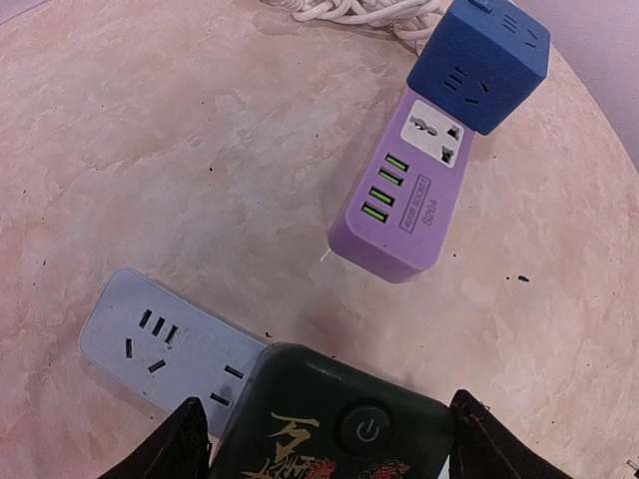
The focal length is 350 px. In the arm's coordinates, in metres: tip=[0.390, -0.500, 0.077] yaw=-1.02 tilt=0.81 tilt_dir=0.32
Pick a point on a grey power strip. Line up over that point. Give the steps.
Grey power strip: pixel (167, 349)
Where the gripper would land: (324, 414)
Gap right in the image: about -0.053 m
Gap up in the image: about 0.019 m
Image right, in the arm's axes = (cos(yaw), sin(yaw)) = (cos(-1.02), sin(-1.02)) = (0.523, -0.852)
Image up, in the arm's axes = (-sin(yaw), cos(yaw)) = (0.852, 0.523)
Move = gap right * image right + gap up * image up = -0.053 * (0.523, -0.852) + 0.019 * (0.852, 0.523) = (-0.012, 0.055) m
Goal = tip + move = (0.390, -0.500) + (-0.012, 0.055) = (0.378, -0.445) m
Length of the move = sqrt((-0.012)^2 + 0.055^2) = 0.056 m
Lined up to begin with (within 0.02 m)? 0.056 >= 0.02, so no
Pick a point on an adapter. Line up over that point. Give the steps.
Adapter: pixel (389, 229)
Where the gripper would land: (324, 414)
Gap right in the image: about 0.040 m
Gap up in the image: about 0.073 m
Image right, in the arm's axes = (cos(yaw), sin(yaw)) = (cos(-1.02), sin(-1.02)) = (0.523, -0.852)
Image up, in the arm's axes = (-sin(yaw), cos(yaw)) = (0.852, 0.523)
Move = gap right * image right + gap up * image up = 0.040 * (0.523, -0.852) + 0.073 * (0.852, 0.523) = (0.083, 0.004) m
Goal = tip + move = (0.390, -0.500) + (0.083, 0.004) = (0.473, -0.496) m
Length of the move = sqrt(0.083^2 + 0.004^2) = 0.083 m
Lined up to begin with (within 0.02 m)? 0.083 >= 0.02, so no
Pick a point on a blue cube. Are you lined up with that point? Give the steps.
Blue cube: pixel (482, 62)
Where the gripper would land: (324, 414)
Gap right in the image: about 0.082 m
Gap up in the image: about 0.147 m
Image right, in the arm's axes = (cos(yaw), sin(yaw)) = (cos(-1.02), sin(-1.02)) = (0.523, -0.852)
Image up, in the arm's axes = (-sin(yaw), cos(yaw)) = (0.852, 0.523)
Move = gap right * image right + gap up * image up = 0.082 * (0.523, -0.852) + 0.147 * (0.852, 0.523) = (0.168, 0.007) m
Goal = tip + move = (0.390, -0.500) + (0.168, 0.007) = (0.558, -0.493) m
Length of the move = sqrt(0.168^2 + 0.007^2) = 0.168 m
Lined up (within 0.02 m)? 0.168 >= 0.02, so no
